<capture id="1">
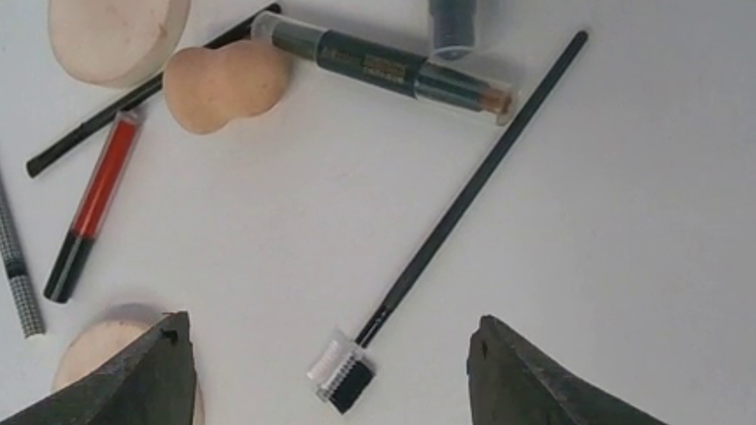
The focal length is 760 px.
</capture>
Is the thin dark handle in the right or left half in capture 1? right
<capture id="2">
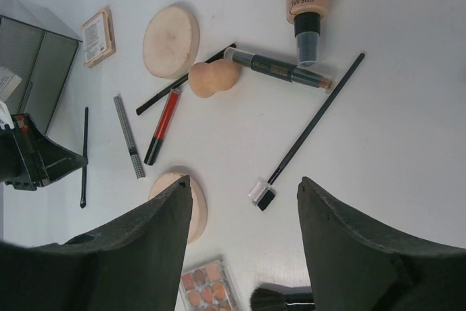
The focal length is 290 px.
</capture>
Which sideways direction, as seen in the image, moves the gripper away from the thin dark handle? left
